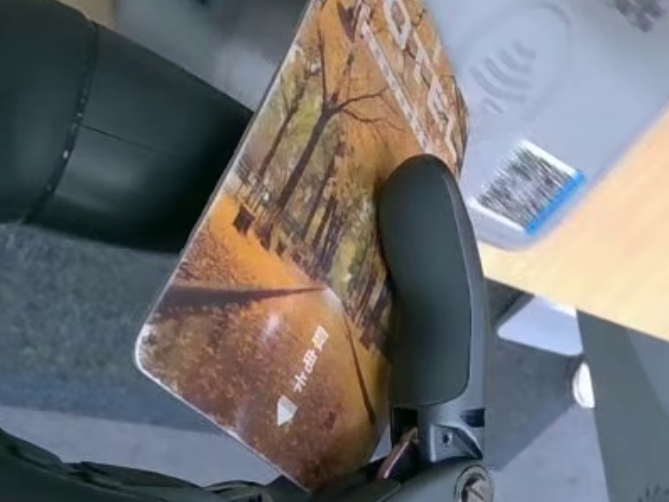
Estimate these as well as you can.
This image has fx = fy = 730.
* **direct distance the point at (505, 27)–the point at (666, 193) (m):** 0.1
* **the point at (122, 413) camera depth (m):** 1.4
* **the point at (122, 425) z-depth (m):** 1.4
* **closer to viewer the point at (259, 14) vs the point at (526, 438):** point at (259, 14)
* **the point at (125, 296) depth value (m):** 1.2
